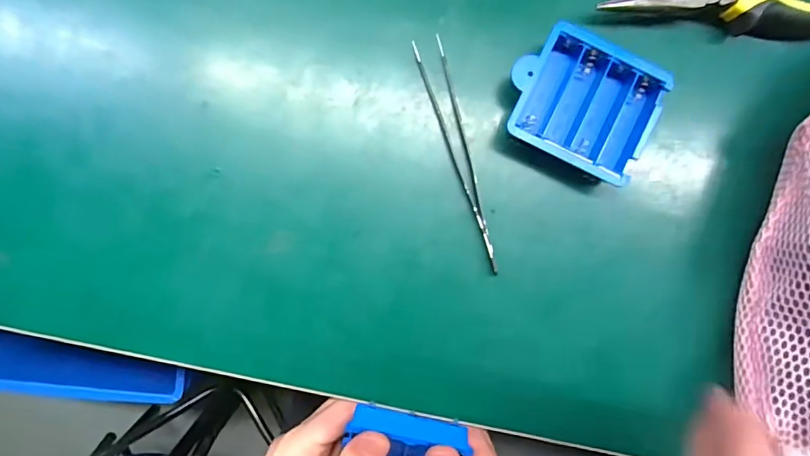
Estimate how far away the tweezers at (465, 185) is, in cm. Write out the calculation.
Opposite edges: (414, 41), (492, 273)
Physical span across the view ≈ 13.5 cm
Span in the image = sqrt((492 - 414)^2 + (273 - 41)^2) = 245 px
Focal length ≈ 470 px
Depth = focal length * physical span / span in the image = 470 * 13.5 / 245 = 25.9 cm
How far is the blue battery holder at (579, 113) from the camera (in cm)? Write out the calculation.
Opposite edges: (513, 65), (651, 133)
Physical span across the view ≈ 8.2 cm
Span in the image = sqrt((651 - 513)^2 + (133 - 65)^2) = 154 px
Depth = focal length * physical span / span in the image = 470 * 8.2 / 154 = 25.0 cm
